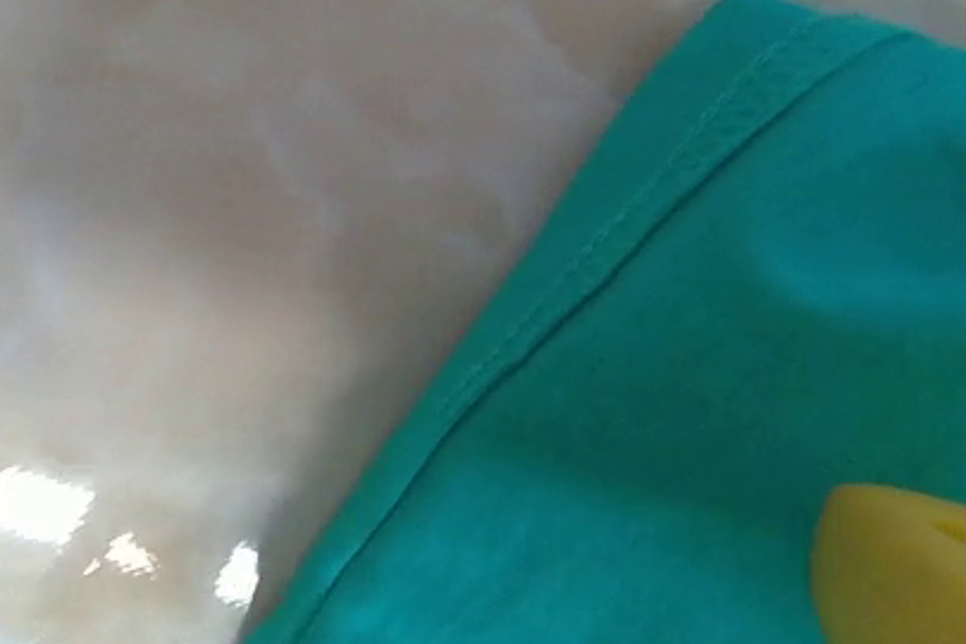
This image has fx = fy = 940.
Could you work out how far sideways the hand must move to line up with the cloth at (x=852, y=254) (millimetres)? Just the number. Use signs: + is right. 59
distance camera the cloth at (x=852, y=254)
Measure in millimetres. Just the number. 120
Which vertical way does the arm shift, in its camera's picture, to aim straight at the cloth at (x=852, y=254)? up
